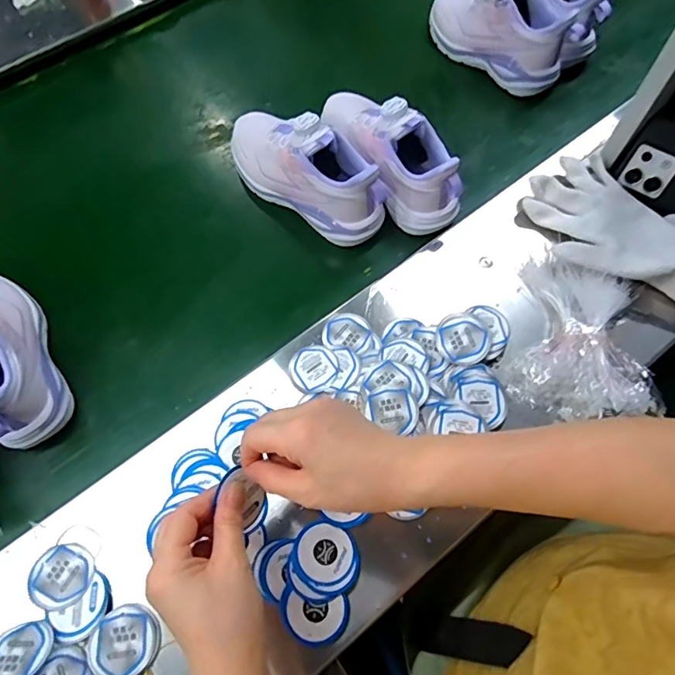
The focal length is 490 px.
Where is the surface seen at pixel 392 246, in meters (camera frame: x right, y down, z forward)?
(0.065, -0.108, 0.577)

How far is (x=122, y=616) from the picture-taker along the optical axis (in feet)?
1.26

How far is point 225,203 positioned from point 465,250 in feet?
0.94

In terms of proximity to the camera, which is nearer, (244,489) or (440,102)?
(244,489)

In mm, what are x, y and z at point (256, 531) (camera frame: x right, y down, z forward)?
(-69, 164, 411)

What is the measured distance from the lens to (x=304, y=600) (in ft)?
1.25

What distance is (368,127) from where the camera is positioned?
0.54m

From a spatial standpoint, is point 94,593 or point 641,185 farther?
point 641,185

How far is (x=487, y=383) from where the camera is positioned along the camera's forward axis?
1.456 feet

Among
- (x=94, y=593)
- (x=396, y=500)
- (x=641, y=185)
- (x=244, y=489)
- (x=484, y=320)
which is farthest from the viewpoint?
(x=641, y=185)

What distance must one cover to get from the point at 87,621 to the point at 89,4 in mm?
831

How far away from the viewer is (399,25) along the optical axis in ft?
3.24

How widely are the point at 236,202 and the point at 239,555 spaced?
40.4 cm

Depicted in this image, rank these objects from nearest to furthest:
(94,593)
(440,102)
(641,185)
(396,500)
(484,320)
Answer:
(396,500) → (94,593) → (484,320) → (641,185) → (440,102)

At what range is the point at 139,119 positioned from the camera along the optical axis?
2.338 feet

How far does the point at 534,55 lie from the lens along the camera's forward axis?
1.977ft

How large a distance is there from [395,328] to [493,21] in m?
0.44

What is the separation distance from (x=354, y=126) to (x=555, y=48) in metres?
0.28

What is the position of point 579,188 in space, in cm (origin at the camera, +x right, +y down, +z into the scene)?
(26.7, -16.5, 53.4)

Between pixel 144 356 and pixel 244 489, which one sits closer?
pixel 244 489

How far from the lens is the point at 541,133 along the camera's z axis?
0.62 meters

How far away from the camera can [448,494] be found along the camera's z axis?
1.002 ft

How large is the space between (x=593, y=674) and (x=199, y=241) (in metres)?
0.51
